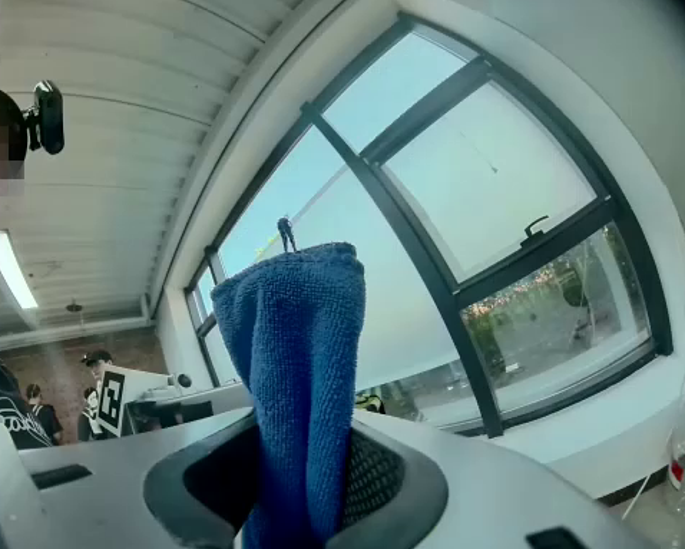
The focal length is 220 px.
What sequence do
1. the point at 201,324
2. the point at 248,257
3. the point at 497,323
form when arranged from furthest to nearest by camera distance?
the point at 201,324 → the point at 248,257 → the point at 497,323

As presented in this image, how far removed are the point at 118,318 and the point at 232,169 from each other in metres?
2.801

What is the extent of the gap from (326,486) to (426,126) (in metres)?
1.351

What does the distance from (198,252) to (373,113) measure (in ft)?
6.796

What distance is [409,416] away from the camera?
1124mm

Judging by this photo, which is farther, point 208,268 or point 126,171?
point 208,268

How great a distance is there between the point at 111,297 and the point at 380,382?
347.4 cm

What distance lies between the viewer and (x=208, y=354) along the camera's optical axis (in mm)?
2206

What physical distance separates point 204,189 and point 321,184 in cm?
102.2

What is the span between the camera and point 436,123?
1.019 m

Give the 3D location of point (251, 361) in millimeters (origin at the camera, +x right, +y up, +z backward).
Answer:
(-35, -34, -76)

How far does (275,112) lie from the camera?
126.0 cm

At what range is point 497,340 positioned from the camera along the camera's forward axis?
928 millimetres

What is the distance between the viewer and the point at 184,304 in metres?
2.328

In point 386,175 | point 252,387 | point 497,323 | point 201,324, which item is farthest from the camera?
point 201,324

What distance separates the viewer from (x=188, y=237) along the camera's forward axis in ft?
5.792

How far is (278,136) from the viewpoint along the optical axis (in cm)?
144.6

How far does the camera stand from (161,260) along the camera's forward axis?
1944 millimetres

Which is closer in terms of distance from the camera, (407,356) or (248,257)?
(407,356)

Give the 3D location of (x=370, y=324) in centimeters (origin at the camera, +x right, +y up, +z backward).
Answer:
(16.3, -28.1, -121.6)

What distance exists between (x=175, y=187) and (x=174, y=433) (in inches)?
87.07

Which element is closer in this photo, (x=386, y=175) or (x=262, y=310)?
(x=262, y=310)

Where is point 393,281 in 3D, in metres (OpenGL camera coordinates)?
(0.266, -0.035, -1.142)
